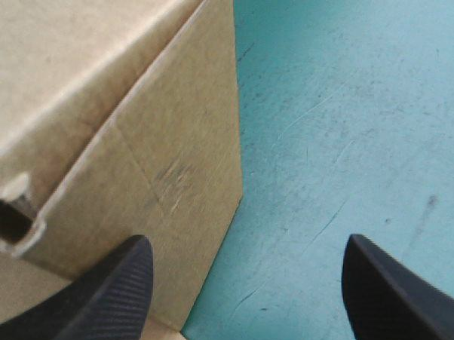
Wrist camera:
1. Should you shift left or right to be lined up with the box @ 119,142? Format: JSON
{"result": "left"}
